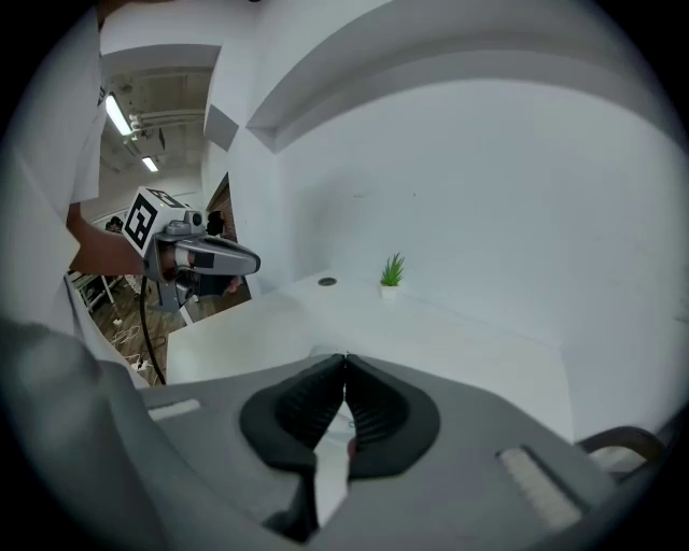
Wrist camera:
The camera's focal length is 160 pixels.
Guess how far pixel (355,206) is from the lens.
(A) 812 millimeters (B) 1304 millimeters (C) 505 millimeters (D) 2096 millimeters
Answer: (C)
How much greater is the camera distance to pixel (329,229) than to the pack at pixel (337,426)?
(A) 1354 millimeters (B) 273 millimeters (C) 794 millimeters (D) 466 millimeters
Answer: (D)
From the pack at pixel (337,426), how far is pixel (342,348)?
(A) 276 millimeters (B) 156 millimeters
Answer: (B)
